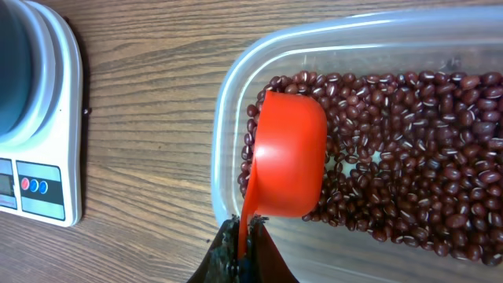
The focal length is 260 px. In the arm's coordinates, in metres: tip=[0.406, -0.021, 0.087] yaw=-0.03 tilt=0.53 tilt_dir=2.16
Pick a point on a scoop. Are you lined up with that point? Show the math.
Scoop: at (284, 189)
Where the gripper would land: (264, 217)
Error right in the image ≈ 0.010 m
Error up in the image ≈ 0.013 m
Image right, in the arm's axes = (cos(yaw), sin(yaw)) = (cos(-0.03), sin(-0.03)) = (1.000, -0.030)
Image up, in the arm's axes = (-sin(yaw), cos(yaw)) = (0.030, 1.000)
Move = error right × image right + error up × image up = 0.010 × (1.000, -0.030) + 0.013 × (0.030, 1.000) = (0.010, 0.013) m
Target = tip + move = (0.406, -0.021) + (0.010, 0.013) = (0.416, -0.008) m
Length of the move = √(0.010² + 0.013²) = 0.016 m
Lined up (within 0.02 m)? 0.016 < 0.02, so yes
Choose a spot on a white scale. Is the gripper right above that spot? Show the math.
White scale: at (41, 144)
Where the gripper would land: (264, 217)
Error right in the image ≈ -0.240 m
Error up in the image ≈ 0.028 m
Image right, in the arm's axes = (cos(yaw), sin(yaw)) = (cos(-0.03), sin(-0.03)) = (1.000, -0.030)
Image up, in the arm's axes = (-sin(yaw), cos(yaw)) = (0.030, 1.000)
Move = error right × image right + error up × image up = -0.240 × (1.000, -0.030) + 0.028 × (0.030, 1.000) = (-0.239, 0.035) m
Target = tip + move = (0.406, -0.021) + (-0.239, 0.035) = (0.167, 0.014) m
Length of the move = √((-0.239)² + 0.035²) = 0.242 m
Lined up (within 0.02 m)? 0.242 ≥ 0.02, so no
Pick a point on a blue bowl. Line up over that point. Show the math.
Blue bowl: at (14, 45)
Where the gripper would land: (264, 217)
Error right in the image ≈ -0.213 m
Error up in the image ≈ 0.108 m
Image right, in the arm's axes = (cos(yaw), sin(yaw)) = (cos(-0.03), sin(-0.03)) = (1.000, -0.030)
Image up, in the arm's axes = (-sin(yaw), cos(yaw)) = (0.030, 1.000)
Move = error right × image right + error up × image up = -0.213 × (1.000, -0.030) + 0.108 × (0.030, 1.000) = (-0.210, 0.114) m
Target = tip + move = (0.406, -0.021) + (-0.210, 0.114) = (0.196, 0.093) m
Length of the move = √((-0.210)² + 0.114²) = 0.239 m
Already lined up (within 0.02 m)? 0.239 ≥ 0.02, so no
